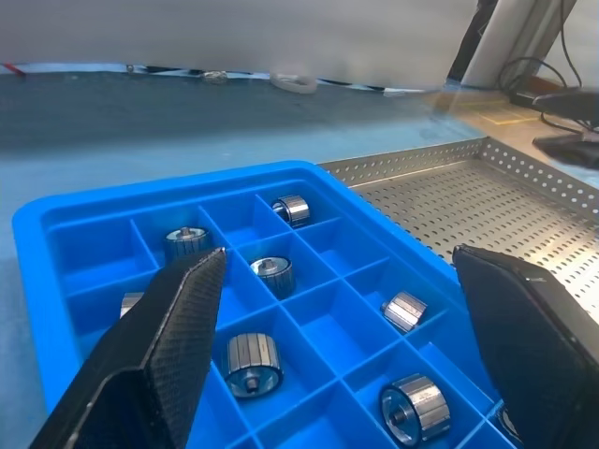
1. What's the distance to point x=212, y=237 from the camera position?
It's 10.4 inches away.
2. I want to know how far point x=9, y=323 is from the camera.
It's 7.9 inches away.
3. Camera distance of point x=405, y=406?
That's 7.3 inches.
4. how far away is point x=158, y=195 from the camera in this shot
9.9 inches from the camera.
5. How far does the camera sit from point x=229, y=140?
Around 17.6 inches.
